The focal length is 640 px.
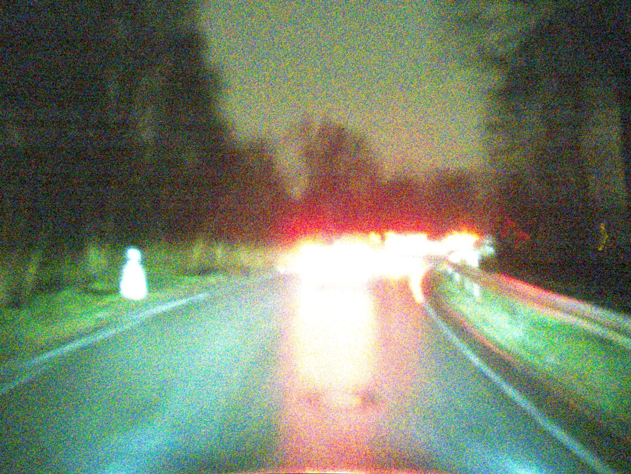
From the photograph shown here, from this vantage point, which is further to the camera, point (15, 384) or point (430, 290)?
point (430, 290)

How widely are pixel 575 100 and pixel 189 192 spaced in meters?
16.6

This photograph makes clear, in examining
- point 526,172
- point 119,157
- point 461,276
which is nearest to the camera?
point 461,276

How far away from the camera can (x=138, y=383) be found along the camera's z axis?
6258 mm

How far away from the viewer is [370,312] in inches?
476

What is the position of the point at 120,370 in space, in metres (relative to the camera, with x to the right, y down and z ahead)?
(-2.12, 1.37, 6.86)

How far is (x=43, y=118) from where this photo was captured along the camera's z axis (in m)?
14.9

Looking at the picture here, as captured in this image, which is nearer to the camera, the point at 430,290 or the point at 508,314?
the point at 508,314

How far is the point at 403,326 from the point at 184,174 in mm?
18381

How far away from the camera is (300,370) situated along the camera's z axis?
695 cm

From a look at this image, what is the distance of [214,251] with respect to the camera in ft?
112

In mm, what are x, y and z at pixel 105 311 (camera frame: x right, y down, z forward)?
(-3745, 1262, 11314)

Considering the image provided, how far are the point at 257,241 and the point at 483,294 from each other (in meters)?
26.7

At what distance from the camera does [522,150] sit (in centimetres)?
3113

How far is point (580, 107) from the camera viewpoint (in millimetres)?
24780

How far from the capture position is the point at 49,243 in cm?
1618

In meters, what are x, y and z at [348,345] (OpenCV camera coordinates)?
(0.44, 1.39, 8.59)

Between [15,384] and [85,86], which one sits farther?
[85,86]

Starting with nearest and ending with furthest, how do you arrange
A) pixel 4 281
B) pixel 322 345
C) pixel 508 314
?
1. pixel 322 345
2. pixel 508 314
3. pixel 4 281

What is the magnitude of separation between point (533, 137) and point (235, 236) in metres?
16.9

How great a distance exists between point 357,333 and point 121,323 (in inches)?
150

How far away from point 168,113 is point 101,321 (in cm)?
1187

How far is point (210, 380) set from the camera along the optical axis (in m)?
6.50
